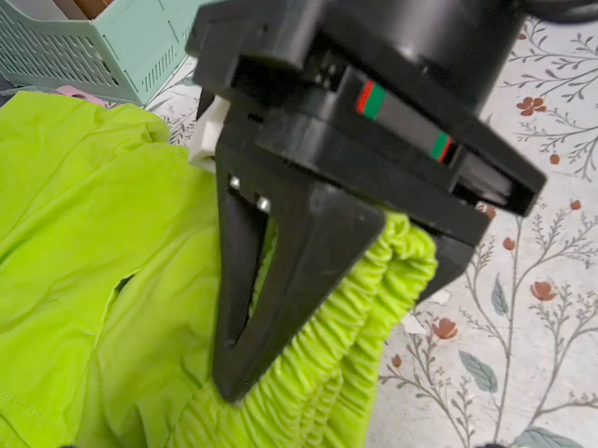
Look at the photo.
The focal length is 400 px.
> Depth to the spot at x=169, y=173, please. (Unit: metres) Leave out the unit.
0.294
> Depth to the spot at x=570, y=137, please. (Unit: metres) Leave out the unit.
0.283
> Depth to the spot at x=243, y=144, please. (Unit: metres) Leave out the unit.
0.115
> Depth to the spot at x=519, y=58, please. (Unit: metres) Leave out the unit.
0.336
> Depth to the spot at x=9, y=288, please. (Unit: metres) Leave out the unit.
0.283
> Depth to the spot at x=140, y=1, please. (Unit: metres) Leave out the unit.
0.396
